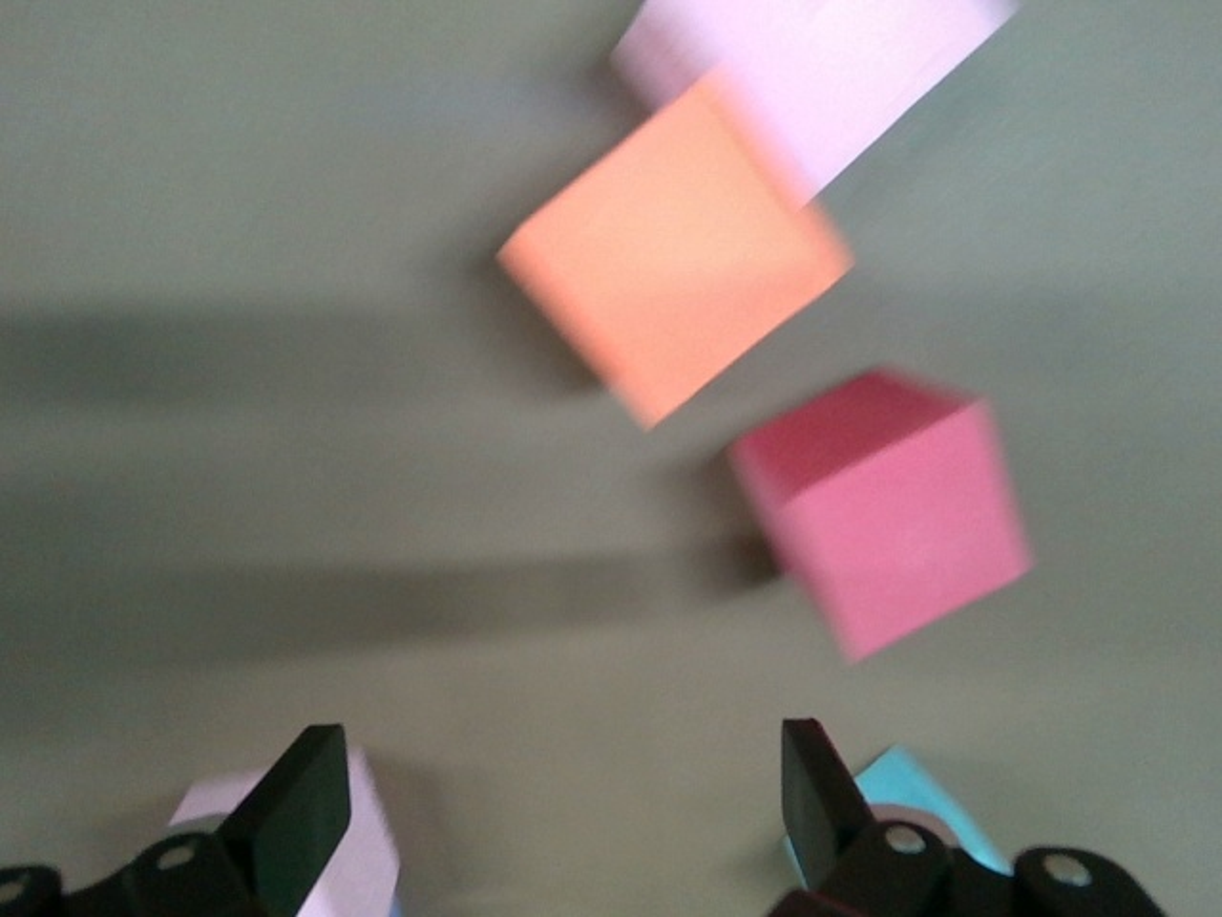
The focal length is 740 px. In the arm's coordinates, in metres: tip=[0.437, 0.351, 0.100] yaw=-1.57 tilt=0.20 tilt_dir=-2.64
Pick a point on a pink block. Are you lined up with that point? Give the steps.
Pink block: pixel (875, 486)
Going straight down, the gripper lands at: (552, 545)
Gap right in the picture ≈ 0.090 m
Gap up in the picture ≈ 0.037 m
Picture right, in the arm's axes = (cos(yaw), sin(yaw)) = (cos(-1.57), sin(-1.57)) = (0.001, -1.000)
Picture up, in the arm's axes = (-sin(yaw), cos(yaw)) = (1.000, 0.001)
Move = gap right × picture right + gap up × picture up = 0.090 × (0.001, -1.000) + 0.037 × (1.000, 0.001) = (0.037, -0.090) m
Goal = tip + move = (0.437, 0.351) + (0.037, -0.090) = (0.474, 0.261) m
Length of the move = √(0.037² + (-0.090)²) = 0.097 m
Lined up (within 0.02 m)? 0.097 ≥ 0.02, so no
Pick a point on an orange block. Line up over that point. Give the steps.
Orange block: pixel (680, 249)
Going straight down, the gripper lands at: (552, 545)
Gap right in the picture ≈ 0.033 m
Gap up in the picture ≈ 0.102 m
Picture right, in the arm's axes = (cos(yaw), sin(yaw)) = (cos(-1.57), sin(-1.57)) = (0.001, -1.000)
Picture up, in the arm's axes = (-sin(yaw), cos(yaw)) = (1.000, 0.001)
Move = gap right × picture right + gap up × picture up = 0.033 × (0.001, -1.000) + 0.102 × (1.000, 0.001) = (0.102, -0.033) m
Goal = tip + move = (0.437, 0.351) + (0.102, -0.033) = (0.539, 0.318) m
Length of the move = √(0.102² + (-0.033)²) = 0.107 m
Lined up before moving (within 0.02 m)? 0.107 ≥ 0.02, so no
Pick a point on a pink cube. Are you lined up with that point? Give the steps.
Pink cube: pixel (358, 879)
Going straight down, the gripper lands at: (552, 545)
Gap right in the picture ≈ -0.073 m
Gap up in the picture ≈ -0.106 m
Picture right, in the arm's axes = (cos(yaw), sin(yaw)) = (cos(-1.57), sin(-1.57)) = (0.001, -1.000)
Picture up, in the arm's axes = (-sin(yaw), cos(yaw)) = (1.000, 0.001)
Move = gap right × picture right + gap up × picture up = -0.073 × (0.001, -1.000) + (-0.106) × (1.000, 0.001) = (-0.106, 0.073) m
Goal = tip + move = (0.437, 0.351) + (-0.106, 0.073) = (0.331, 0.424) m
Length of the move = √((-0.106)² + 0.073²) = 0.129 m
Lined up (within 0.02 m)? 0.129 ≥ 0.02, so no
